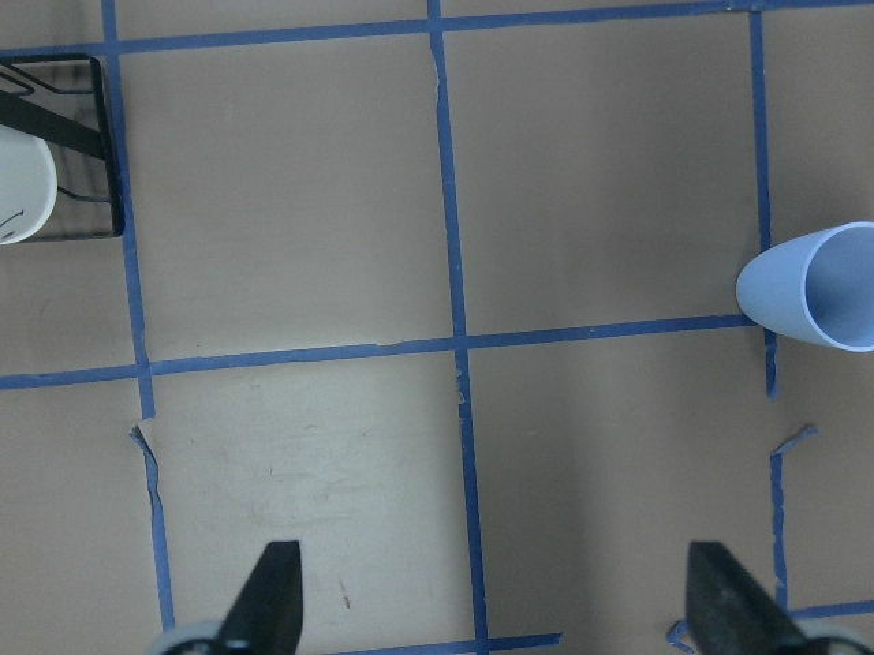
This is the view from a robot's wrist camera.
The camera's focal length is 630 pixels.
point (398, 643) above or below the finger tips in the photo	below
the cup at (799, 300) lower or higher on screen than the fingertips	higher
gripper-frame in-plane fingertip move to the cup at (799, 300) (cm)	right: 21; up: 5
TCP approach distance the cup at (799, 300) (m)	0.24
